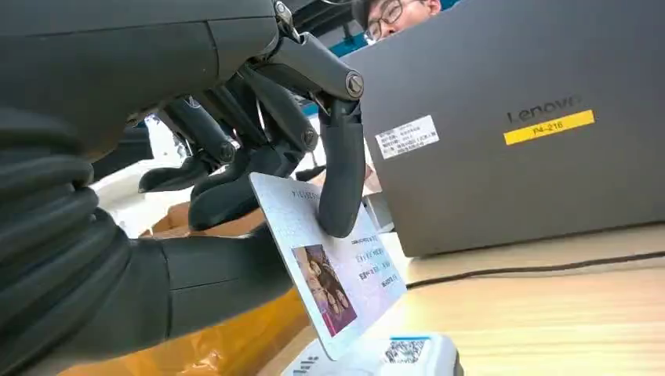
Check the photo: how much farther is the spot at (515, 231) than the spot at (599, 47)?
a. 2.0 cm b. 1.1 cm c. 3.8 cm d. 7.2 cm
d. 7.2 cm

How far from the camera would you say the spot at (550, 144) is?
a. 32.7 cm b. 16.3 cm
a. 32.7 cm

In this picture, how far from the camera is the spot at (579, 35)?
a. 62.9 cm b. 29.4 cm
b. 29.4 cm

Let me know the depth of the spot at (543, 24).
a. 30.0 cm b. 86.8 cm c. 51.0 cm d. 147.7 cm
a. 30.0 cm

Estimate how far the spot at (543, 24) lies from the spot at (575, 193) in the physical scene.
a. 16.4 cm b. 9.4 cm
a. 16.4 cm

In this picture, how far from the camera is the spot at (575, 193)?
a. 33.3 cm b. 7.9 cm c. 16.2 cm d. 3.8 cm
a. 33.3 cm

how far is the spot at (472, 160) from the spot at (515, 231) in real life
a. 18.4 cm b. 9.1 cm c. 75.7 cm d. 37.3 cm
b. 9.1 cm

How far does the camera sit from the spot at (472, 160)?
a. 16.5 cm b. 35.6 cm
b. 35.6 cm

